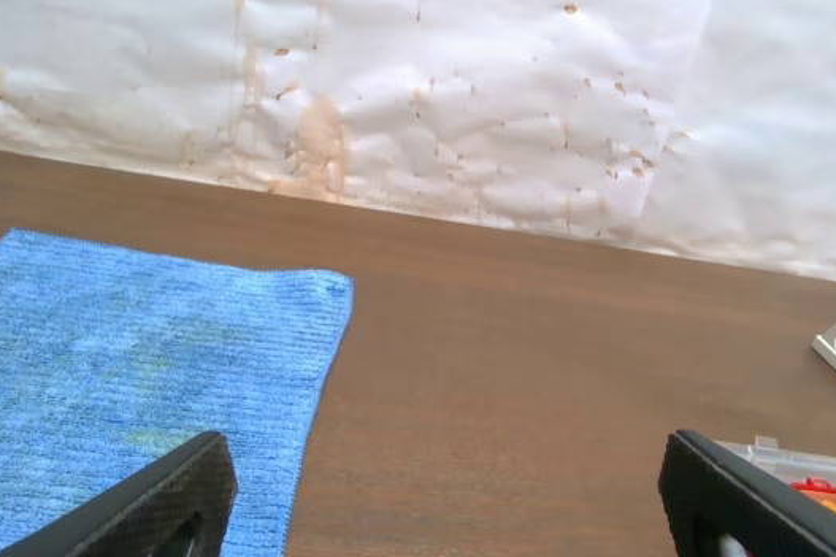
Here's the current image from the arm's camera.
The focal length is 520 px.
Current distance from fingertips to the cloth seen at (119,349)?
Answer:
Roughly 0.325 m.
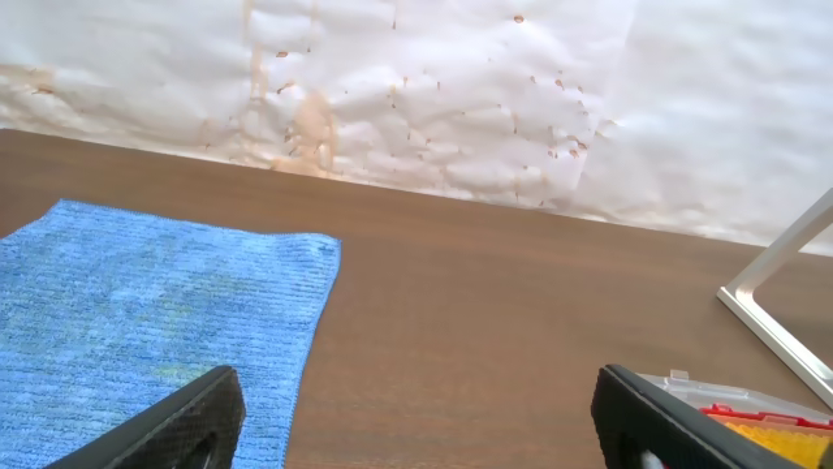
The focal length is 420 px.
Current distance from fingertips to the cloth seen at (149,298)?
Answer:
Roughly 0.325 m.
